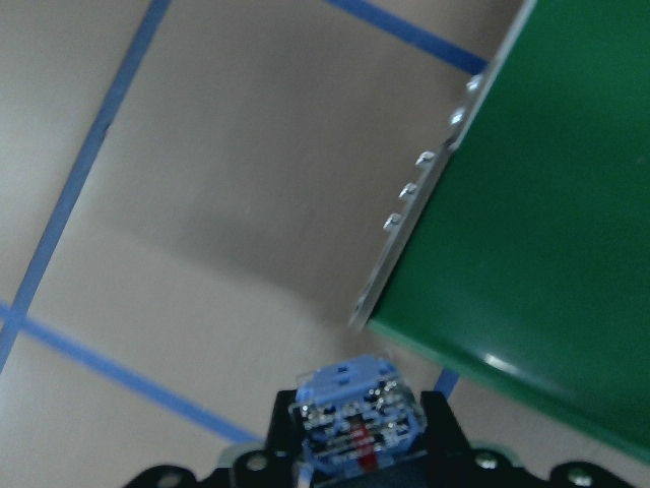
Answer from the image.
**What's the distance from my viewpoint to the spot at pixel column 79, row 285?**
27.0 centimetres

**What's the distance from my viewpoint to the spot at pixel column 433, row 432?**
13.4 centimetres

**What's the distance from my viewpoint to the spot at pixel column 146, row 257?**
26.8 centimetres

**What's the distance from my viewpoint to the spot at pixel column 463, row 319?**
18.8 centimetres

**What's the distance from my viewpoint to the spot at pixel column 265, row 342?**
26.7 centimetres

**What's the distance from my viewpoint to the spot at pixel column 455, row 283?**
18.7 centimetres

